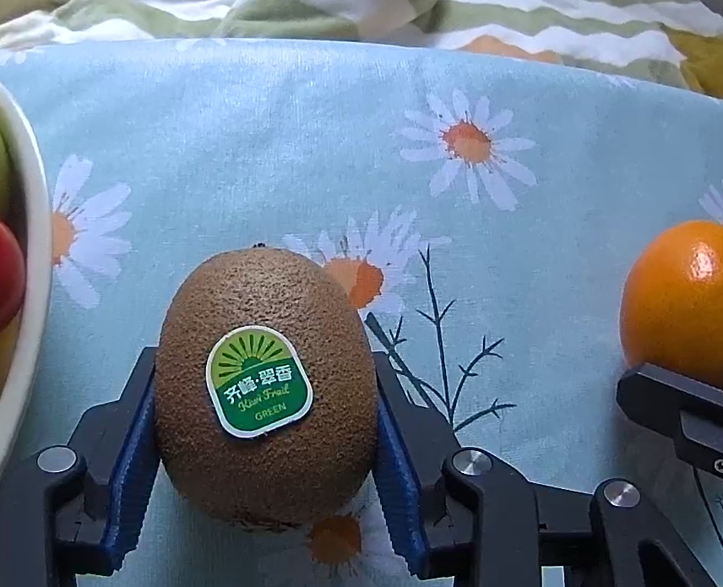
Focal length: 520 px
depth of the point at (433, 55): 20 centimeters
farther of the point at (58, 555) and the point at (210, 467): the point at (210, 467)
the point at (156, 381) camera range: 10 centimeters
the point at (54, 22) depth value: 40 centimeters
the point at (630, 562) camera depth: 6 centimeters
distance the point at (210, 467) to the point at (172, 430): 1 centimeter
